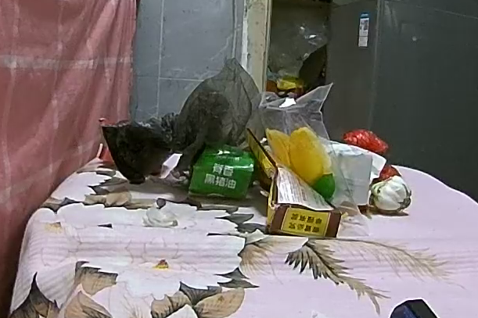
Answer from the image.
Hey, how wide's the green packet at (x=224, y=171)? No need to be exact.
roughly 0.05 meters
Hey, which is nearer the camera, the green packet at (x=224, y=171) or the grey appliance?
the green packet
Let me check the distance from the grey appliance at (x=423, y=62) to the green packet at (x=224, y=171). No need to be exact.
roughly 1.03 meters
